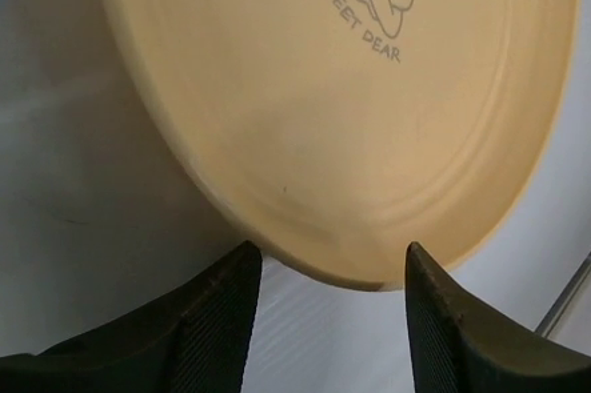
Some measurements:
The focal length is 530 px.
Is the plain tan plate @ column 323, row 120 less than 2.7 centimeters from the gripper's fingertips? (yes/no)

no

